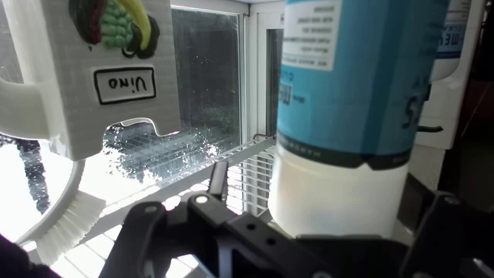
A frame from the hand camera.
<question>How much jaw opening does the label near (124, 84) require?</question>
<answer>2.9cm</answer>
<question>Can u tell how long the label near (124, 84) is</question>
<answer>5.5cm</answer>
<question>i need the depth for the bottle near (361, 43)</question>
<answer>9.1cm</answer>
